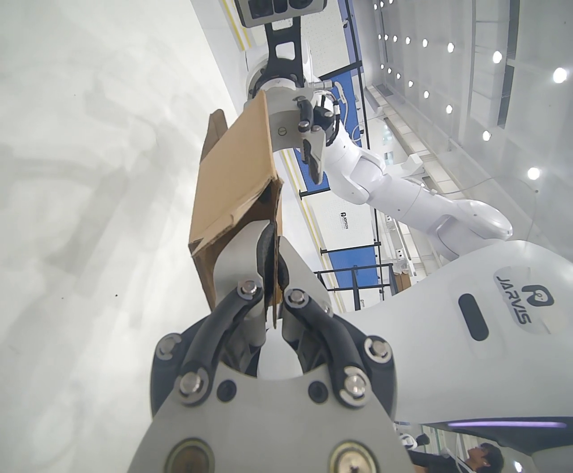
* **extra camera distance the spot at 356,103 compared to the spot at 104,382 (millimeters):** 2298
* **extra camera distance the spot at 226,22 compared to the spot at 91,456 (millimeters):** 1898
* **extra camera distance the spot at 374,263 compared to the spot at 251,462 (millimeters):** 3720
